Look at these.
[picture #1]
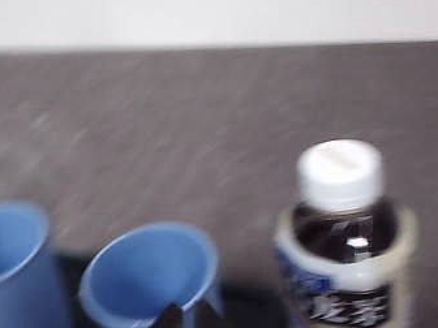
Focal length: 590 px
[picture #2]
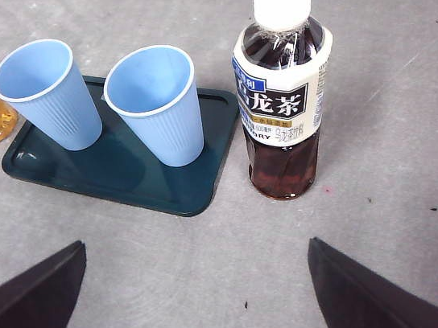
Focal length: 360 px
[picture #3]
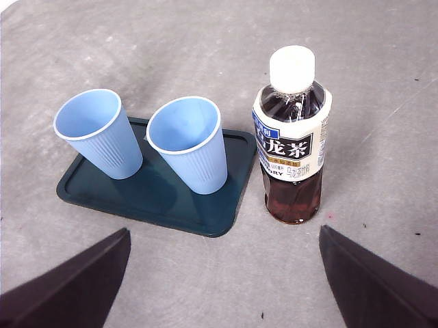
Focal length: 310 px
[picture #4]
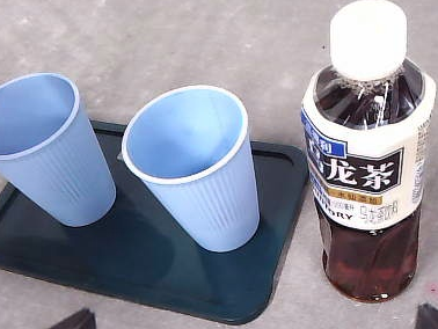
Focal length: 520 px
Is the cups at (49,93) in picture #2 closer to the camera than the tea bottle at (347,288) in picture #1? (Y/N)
N
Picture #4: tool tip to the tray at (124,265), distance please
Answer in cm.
30.5 cm
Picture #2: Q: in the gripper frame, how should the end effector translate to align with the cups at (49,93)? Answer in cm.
13.9 cm left, 1.0 cm up
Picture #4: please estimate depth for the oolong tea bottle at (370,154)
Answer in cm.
23.1 cm
